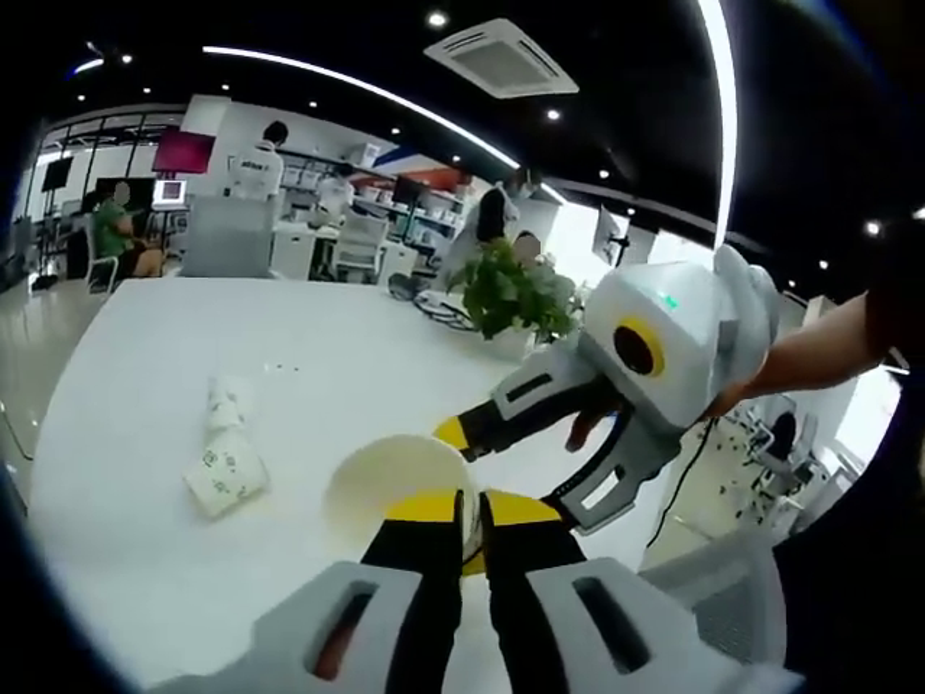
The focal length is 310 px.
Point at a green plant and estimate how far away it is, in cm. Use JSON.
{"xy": [506, 295], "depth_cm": 76.3}
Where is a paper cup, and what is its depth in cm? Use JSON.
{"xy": [402, 466], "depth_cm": 14.0}
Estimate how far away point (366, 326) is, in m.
0.79
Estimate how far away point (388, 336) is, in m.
0.78
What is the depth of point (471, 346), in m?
0.91
